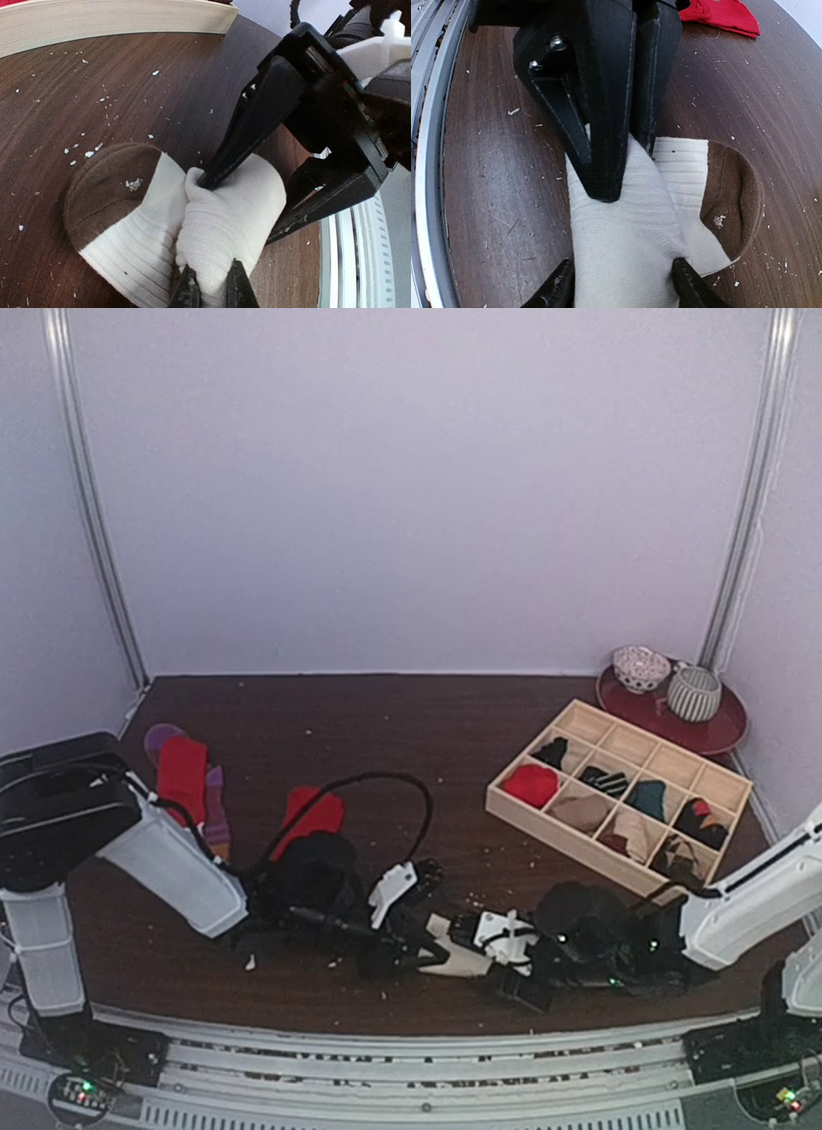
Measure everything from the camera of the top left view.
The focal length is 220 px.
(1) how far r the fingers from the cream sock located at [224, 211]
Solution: Measured from the fingertips, the cream sock located at [224, 211] is 29 millimeters away.
